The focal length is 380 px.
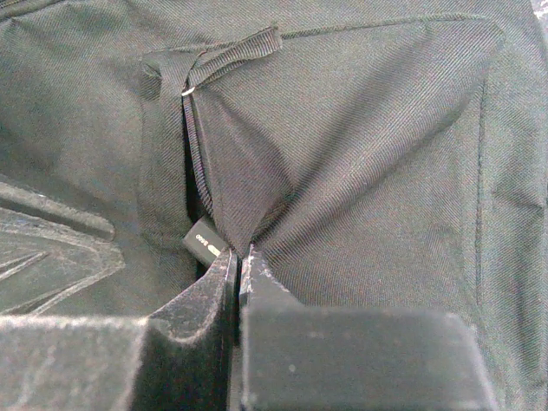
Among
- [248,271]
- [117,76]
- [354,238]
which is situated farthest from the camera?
[117,76]

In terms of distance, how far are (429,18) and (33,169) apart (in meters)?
0.26

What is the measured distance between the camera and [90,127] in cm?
24.2

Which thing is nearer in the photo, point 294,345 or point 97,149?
point 294,345

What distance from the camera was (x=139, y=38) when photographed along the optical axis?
0.710ft

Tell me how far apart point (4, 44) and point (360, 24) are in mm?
203

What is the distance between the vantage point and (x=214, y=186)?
17.1 cm

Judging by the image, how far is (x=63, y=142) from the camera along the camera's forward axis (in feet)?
0.81

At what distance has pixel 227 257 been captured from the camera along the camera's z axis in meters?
0.13

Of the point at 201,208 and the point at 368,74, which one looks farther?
the point at 201,208

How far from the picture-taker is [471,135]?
23.9 cm

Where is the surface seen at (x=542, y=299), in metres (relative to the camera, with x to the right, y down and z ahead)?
(0.159, 0.056, 0.226)

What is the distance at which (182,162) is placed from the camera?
19.1 cm

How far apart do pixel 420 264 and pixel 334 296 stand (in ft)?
0.17

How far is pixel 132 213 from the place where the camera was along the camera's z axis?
0.24m

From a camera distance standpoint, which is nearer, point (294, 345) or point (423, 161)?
point (294, 345)

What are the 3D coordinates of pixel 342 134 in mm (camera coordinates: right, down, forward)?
(33, -35, 187)

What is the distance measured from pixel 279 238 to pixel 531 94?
189 millimetres

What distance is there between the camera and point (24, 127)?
240 millimetres

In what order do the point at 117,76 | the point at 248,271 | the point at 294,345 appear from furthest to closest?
the point at 117,76, the point at 248,271, the point at 294,345

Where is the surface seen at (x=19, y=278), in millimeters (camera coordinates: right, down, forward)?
(-100, 29, 142)

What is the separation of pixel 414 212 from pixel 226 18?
0.15 m

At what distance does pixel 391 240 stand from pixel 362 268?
2.2cm
